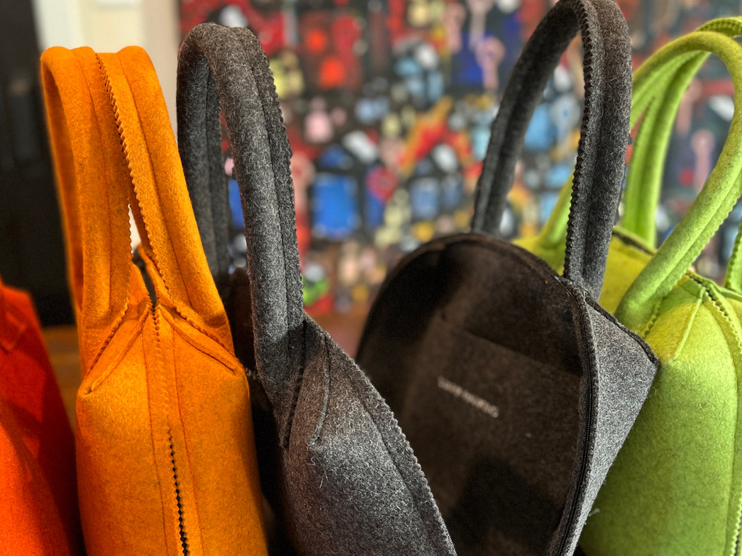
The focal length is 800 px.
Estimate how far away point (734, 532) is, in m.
0.523
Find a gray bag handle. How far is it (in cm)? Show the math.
Location: (261, 186)
Edges: (208, 23), (285, 423)
Apparent span = √((285 - 208)² + (423 - 23)²) = 407 px
Physical span ≈ 22.9 cm
Depth = focal length × physical span / apparent span = 800 × 22.9 / 407 = 45.0 cm
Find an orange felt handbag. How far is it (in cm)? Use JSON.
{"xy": [155, 381], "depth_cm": 44.9}
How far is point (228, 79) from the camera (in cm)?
43.2
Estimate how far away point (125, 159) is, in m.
0.460
